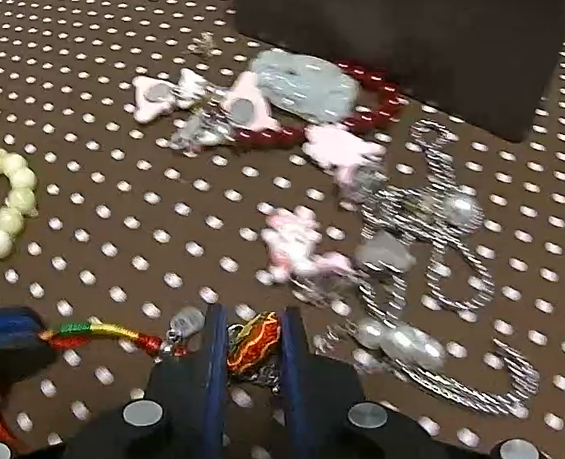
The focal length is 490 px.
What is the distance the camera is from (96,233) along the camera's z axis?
0.498 feet

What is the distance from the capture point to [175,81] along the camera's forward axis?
19.7 centimetres

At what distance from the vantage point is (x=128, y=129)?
18.0cm

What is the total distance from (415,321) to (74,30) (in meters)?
0.211

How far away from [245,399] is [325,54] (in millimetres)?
144

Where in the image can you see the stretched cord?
(100, 333)

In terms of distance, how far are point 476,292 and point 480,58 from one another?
3.28 inches

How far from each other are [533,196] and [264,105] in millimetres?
105

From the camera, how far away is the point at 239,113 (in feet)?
0.575

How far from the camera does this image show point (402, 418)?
0.263ft

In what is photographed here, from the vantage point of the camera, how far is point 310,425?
8.1 cm

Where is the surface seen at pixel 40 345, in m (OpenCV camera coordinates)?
(-0.064, 0.032, 0.119)

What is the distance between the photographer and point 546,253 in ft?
0.491

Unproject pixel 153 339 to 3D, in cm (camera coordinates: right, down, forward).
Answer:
(-3.5, 3.1, 13.1)

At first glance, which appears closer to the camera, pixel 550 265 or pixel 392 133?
pixel 550 265

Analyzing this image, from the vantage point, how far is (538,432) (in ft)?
0.380

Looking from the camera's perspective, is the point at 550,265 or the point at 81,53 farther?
the point at 81,53

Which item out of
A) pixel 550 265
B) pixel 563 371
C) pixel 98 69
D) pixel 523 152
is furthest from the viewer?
pixel 98 69
